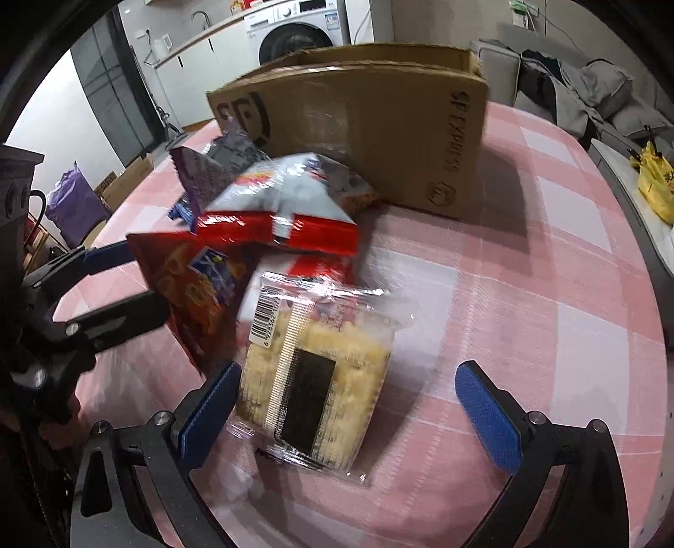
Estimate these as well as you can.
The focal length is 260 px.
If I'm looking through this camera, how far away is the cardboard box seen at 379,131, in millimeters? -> around 125 mm
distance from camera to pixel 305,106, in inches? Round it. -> around 5 in
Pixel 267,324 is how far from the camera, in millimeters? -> around 99 mm
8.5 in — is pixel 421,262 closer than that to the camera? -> yes
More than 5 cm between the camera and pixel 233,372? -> yes
